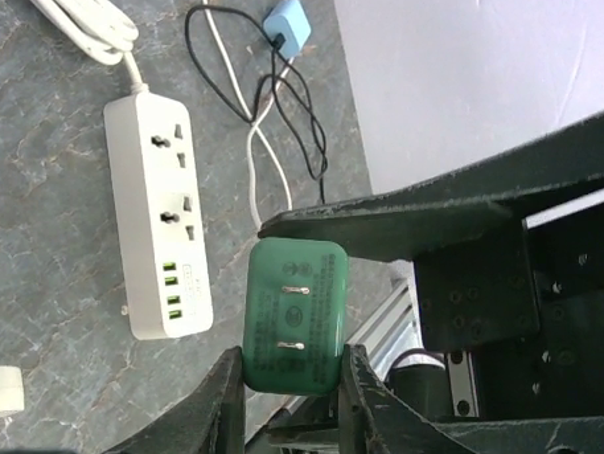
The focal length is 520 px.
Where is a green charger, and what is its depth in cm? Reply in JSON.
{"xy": [296, 298], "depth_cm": 13.4}
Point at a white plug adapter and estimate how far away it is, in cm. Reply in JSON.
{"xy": [147, 126], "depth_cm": 32.5}
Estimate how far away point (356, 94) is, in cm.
72.3
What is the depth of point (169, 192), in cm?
33.9
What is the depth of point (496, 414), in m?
0.186
